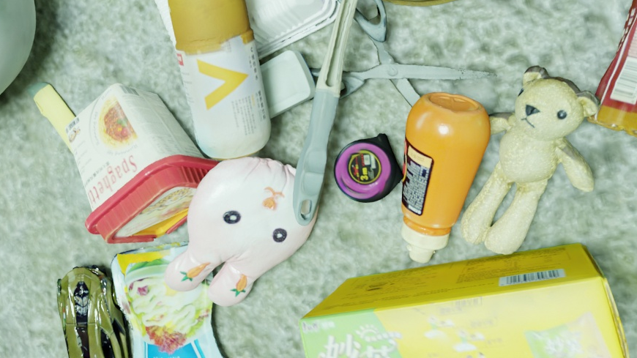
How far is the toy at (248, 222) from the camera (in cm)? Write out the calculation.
Edge pixels: (272, 159), (218, 305)
Physical size ≈ 14.3 cm
Size in the image = sqrt((272 - 218)^2 + (305 - 159)^2) = 156 px
Focal length ≈ 670 px
Distance from the camera = focal length * physical size / size in the image = 670 * 14.3 / 156 = 61.4 cm
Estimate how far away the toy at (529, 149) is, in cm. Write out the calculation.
Edge pixels: (546, 70), (495, 253)
Physical size ≈ 15.4 cm
Size in the image = sqrt((546 - 495)^2 + (253 - 70)^2) = 190 px
Distance from the camera = focal length * physical size / size in the image = 670 * 15.4 / 190 = 54.3 cm
